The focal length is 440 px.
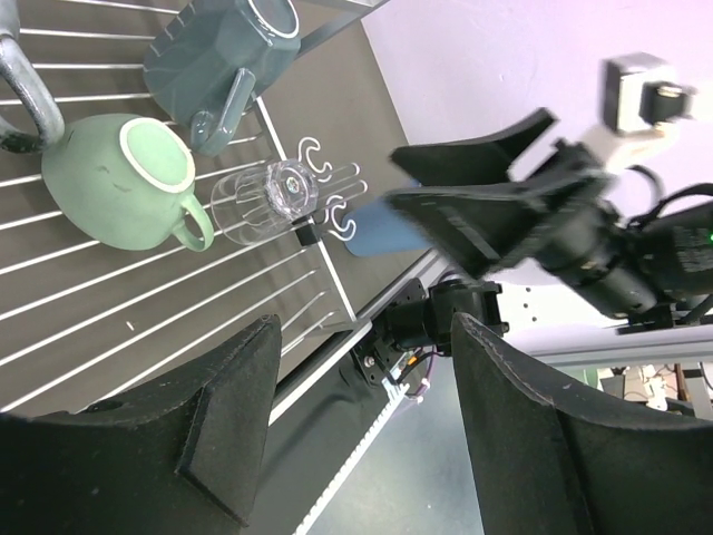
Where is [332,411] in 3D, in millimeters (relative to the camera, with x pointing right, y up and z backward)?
(-33, -159, -480)

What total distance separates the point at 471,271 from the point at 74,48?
0.351 m

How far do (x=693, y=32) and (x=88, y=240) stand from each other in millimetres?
733

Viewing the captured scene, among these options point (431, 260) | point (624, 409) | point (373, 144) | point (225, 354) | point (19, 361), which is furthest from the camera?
point (431, 260)

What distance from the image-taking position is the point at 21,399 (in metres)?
0.271

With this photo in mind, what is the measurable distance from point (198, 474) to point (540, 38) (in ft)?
2.439

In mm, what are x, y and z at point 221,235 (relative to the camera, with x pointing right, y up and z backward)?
(-134, 31, -414)

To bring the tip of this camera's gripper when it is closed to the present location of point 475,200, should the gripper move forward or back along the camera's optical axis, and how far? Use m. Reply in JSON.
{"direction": "forward", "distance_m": 0.107}

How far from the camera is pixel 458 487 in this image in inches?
25.57

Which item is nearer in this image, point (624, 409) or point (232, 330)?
point (624, 409)

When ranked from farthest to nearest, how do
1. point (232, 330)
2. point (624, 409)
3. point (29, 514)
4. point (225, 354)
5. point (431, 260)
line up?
point (431, 260), point (232, 330), point (225, 354), point (624, 409), point (29, 514)

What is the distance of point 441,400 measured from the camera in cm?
66.4

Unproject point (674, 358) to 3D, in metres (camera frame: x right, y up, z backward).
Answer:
(0.507, -0.146, -0.698)

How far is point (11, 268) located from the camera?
279 mm

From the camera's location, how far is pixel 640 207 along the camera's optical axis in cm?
66.6

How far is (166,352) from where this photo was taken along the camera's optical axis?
1.148 ft

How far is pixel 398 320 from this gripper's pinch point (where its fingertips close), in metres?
0.414

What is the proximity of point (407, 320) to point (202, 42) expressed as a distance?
373 millimetres

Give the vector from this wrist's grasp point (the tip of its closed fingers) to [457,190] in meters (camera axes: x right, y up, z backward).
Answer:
(0.056, 0.066, -0.113)

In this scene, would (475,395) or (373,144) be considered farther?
(373,144)

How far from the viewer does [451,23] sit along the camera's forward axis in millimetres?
698

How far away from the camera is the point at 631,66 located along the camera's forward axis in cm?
24.5

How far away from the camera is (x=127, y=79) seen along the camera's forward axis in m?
0.369

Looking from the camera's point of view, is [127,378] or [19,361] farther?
[127,378]

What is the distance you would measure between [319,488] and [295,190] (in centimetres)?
30.3

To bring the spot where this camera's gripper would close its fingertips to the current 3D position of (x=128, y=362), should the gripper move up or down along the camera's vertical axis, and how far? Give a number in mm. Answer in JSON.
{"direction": "down", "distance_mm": 52}

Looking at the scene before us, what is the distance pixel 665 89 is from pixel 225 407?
280 mm
